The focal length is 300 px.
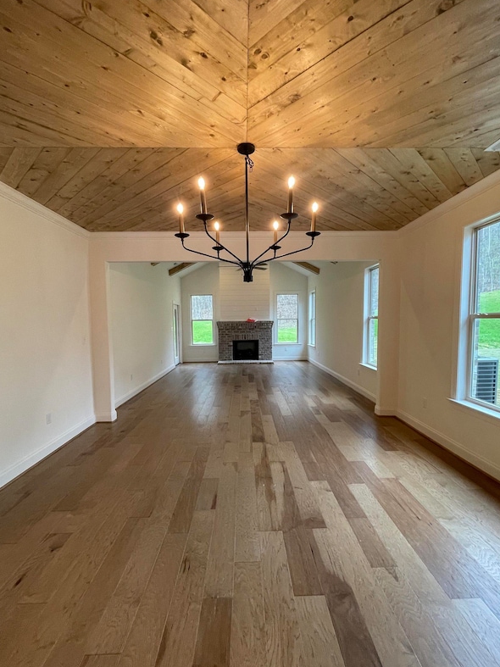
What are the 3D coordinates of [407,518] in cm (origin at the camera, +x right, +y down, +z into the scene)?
(110, 129, 208)

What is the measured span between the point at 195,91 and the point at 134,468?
3.00 m

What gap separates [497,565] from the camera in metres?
1.66

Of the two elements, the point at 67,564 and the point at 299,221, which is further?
the point at 299,221

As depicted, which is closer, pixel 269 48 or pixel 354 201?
pixel 269 48

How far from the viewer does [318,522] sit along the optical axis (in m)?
2.04

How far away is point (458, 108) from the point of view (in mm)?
2008

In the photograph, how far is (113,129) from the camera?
87.4 inches

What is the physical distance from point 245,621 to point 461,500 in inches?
73.3

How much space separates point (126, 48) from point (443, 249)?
3.21m

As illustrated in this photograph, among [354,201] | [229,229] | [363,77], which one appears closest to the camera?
[363,77]

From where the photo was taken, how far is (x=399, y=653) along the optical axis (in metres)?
1.21

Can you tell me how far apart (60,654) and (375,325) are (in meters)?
5.11

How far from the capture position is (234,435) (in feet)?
11.8

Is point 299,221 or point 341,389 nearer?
point 299,221

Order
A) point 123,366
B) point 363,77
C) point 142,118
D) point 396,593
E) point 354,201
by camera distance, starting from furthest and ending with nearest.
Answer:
1. point 123,366
2. point 354,201
3. point 142,118
4. point 363,77
5. point 396,593

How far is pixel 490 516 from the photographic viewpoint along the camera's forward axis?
2.08 meters

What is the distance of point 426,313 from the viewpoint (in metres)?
3.56

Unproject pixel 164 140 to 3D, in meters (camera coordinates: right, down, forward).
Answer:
(-0.65, -1.46, 2.36)

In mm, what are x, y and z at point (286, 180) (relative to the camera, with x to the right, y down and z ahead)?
(362, -1485, 3019)

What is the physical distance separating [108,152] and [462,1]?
2374mm

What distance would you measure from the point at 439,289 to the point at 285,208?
1.94 meters

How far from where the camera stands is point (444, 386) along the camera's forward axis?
3247mm
